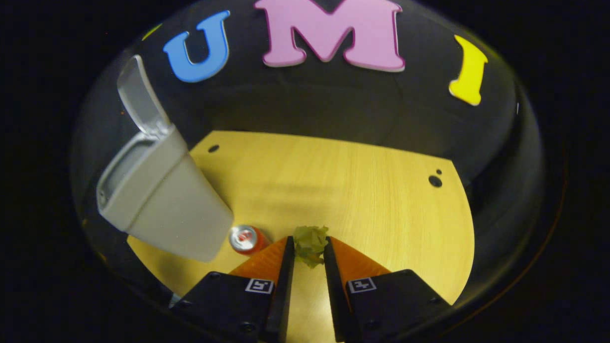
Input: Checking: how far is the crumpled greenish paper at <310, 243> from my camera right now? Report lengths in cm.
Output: The distance between the lens and the crumpled greenish paper at <310, 243> is 12.7 cm.
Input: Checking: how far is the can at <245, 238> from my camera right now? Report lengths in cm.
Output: The distance between the lens and the can at <245, 238> is 21.4 cm.
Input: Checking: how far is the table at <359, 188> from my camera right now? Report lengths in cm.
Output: The distance between the lens and the table at <359, 188> is 41.4 cm.
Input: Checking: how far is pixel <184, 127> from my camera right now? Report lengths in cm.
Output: The distance between the lens and pixel <184, 127> is 53.2 cm.
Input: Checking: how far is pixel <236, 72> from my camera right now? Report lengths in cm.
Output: The distance between the lens and pixel <236, 72> is 35.1 cm.
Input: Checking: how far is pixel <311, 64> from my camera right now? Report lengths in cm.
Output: The distance between the lens and pixel <311, 64> is 31.6 cm.
